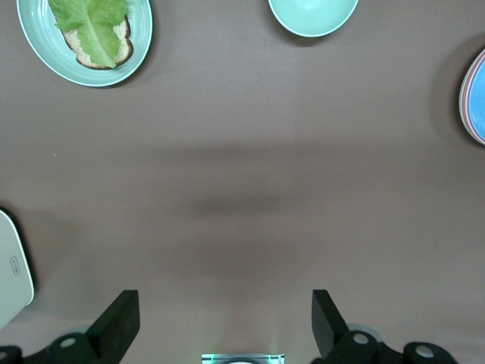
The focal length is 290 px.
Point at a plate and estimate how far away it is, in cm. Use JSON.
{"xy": [44, 37], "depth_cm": 46.1}
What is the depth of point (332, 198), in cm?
56.3
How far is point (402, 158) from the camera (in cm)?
54.1
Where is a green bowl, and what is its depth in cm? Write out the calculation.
Position in the image: (307, 18)
Endpoints: (276, 18), (348, 18)
Size in the image = 348 - 276 = 72 px
True size ≈ 10.4 cm
Depth = focal length · true size / size in the image = 290 · 10.4 / 72 = 41.9 cm
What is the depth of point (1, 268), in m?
0.527
